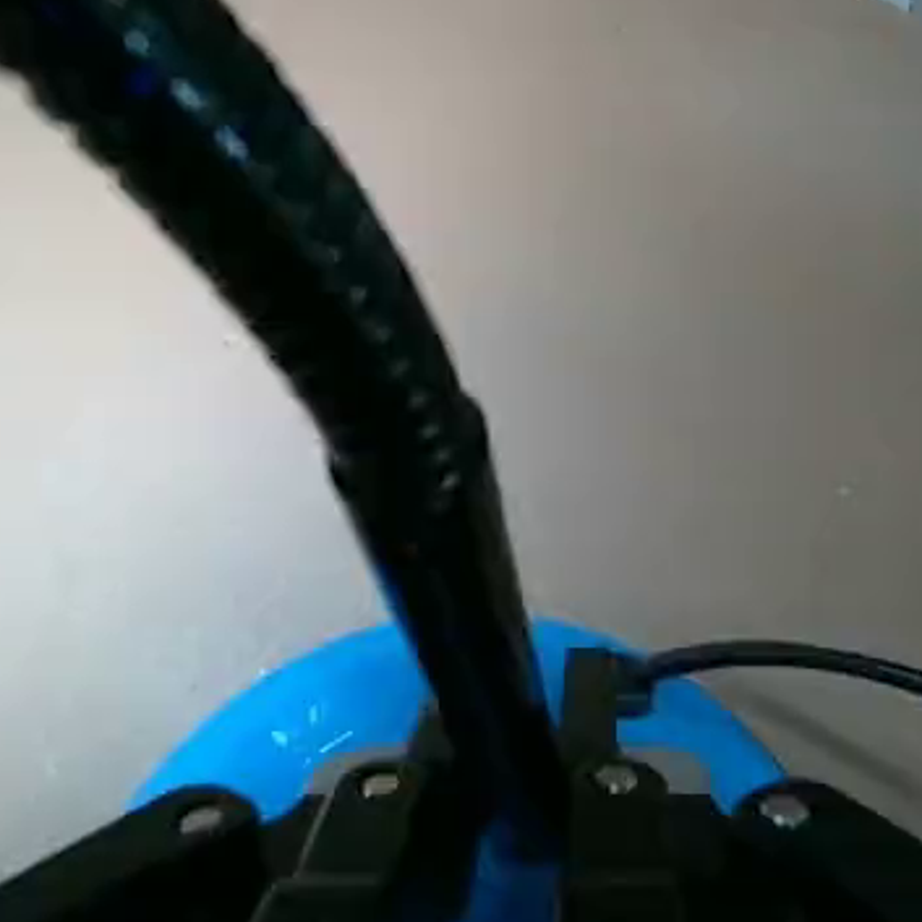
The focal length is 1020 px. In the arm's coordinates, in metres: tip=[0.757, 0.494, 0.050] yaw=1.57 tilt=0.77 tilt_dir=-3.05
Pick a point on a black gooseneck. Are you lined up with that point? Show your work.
Black gooseneck: at (270, 228)
Spot straight below the gripper: (564, 762)
Error right in the picture ~ 0.003 m
Error up in the picture ~ -0.014 m, ignoring height (the point only appears above the landing spot because of the viewpoint)
Picture right, in the arm's axes = (cos(yaw), sin(yaw)) = (cos(1.57), sin(1.57)) = (0.001, 1.000)
Picture up, in the arm's axes = (-sin(yaw), cos(yaw)) = (-1.000, 0.001)
Move = error right * picture right + error up * picture up = 0.003 * (0.001, 1.000) + (-0.014) * (-1.000, 0.001) = (0.014, 0.003) m
Target = tip + move = (0.757, 0.494) + (0.014, 0.003) = (0.771, 0.497) m
Length of the move = sqrt(0.014**2 + 0.003**2) = 0.014 m
Lined up (within 0.02 m)? 0.014 < 0.02, so yes
